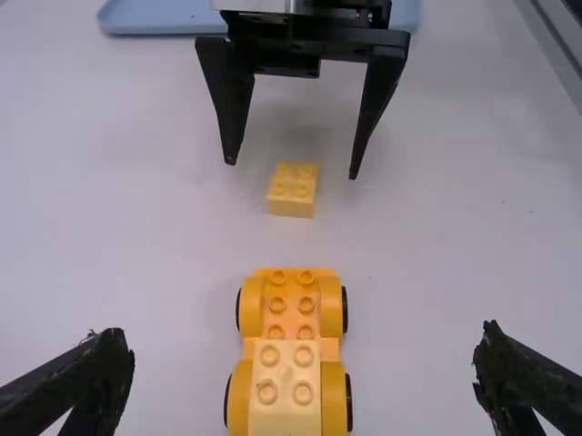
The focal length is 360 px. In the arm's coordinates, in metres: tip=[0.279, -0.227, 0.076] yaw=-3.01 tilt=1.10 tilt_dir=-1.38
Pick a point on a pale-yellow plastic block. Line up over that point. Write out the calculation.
Pale-yellow plastic block: pixel (285, 386)
Going straight down, the gripper lands at: (321, 403)
Gap right in the picture ≈ -0.016 m
Gap up in the picture ≈ 0.006 m
Picture right, in the arm's axes = (cos(yaw), sin(yaw)) = (cos(-3.01), sin(-3.01)) = (-0.991, -0.131)
Picture up, in the arm's axes = (-sin(yaw), cos(yaw)) = (0.131, -0.991)
Move = gap right × picture right + gap up × picture up = -0.016 × (-0.991, -0.131) + 0.006 × (0.131, -0.991) = (0.017, -0.004) m
Target = tip + move = (0.279, -0.227) + (0.017, -0.004) = (0.296, -0.231) m
Distance to move = √(0.017² + (-0.004)²) = 0.017 m
Already lined up (within 0.02 m)? 0.017 < 0.02, so yes
